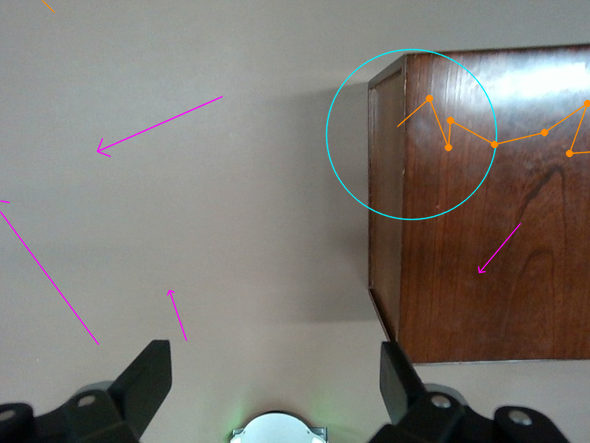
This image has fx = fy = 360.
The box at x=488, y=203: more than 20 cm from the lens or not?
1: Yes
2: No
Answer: 1
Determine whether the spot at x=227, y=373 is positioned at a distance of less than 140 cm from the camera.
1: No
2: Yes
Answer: 2
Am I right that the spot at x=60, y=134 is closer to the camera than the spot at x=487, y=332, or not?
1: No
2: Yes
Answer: 1
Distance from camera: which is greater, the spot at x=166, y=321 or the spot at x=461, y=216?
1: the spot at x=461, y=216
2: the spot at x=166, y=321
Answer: 2
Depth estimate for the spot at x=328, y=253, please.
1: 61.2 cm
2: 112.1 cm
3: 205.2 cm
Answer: 1
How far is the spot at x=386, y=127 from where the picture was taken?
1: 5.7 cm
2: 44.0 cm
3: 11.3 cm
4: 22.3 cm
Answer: 2
